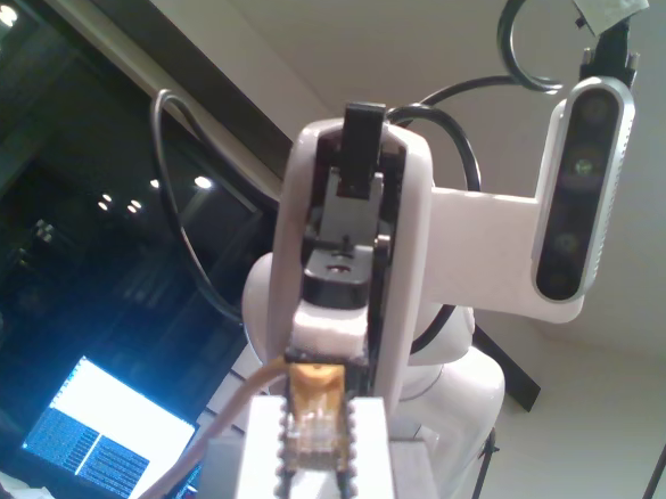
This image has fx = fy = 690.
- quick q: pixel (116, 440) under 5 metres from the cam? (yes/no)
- yes
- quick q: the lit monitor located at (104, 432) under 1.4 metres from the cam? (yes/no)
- no
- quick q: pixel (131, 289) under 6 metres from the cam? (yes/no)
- yes
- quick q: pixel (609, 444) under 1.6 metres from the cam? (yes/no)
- no
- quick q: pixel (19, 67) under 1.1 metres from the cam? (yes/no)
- no
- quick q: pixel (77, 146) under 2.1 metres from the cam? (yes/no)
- no
